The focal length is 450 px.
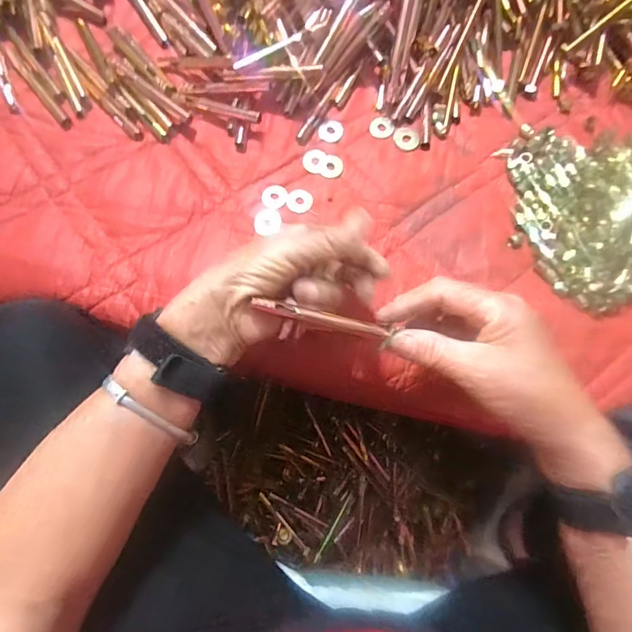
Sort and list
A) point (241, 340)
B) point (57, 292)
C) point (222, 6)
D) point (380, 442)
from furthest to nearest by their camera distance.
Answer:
1. point (380, 442)
2. point (222, 6)
3. point (57, 292)
4. point (241, 340)

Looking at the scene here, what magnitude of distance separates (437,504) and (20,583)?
58.1cm

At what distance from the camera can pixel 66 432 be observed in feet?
0.908

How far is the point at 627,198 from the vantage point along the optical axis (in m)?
0.389

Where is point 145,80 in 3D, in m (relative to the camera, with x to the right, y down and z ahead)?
(-0.154, -0.213, 0.409)

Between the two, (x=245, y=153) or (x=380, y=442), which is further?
(x=380, y=442)

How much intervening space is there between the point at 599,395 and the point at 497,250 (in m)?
0.145

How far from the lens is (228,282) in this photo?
0.922ft

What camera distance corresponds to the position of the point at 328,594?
0.434m

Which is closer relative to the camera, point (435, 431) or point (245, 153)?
point (245, 153)

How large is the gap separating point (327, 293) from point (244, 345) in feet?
0.215

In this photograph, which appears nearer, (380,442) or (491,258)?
(491,258)

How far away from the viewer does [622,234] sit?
374 mm

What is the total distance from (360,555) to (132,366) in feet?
1.644

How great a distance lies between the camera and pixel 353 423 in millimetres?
641

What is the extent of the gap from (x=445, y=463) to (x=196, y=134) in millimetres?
560

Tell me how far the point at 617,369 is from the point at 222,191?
0.366 metres

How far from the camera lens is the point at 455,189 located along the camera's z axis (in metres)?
0.411

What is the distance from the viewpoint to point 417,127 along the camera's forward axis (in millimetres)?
417

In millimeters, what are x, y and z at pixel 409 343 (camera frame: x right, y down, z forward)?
(59, 17, 283)

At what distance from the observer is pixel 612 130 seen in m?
0.429

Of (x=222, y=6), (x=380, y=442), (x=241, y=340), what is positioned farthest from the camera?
(x=380, y=442)

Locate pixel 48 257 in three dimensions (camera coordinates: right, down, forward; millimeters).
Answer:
(-219, -48, 371)
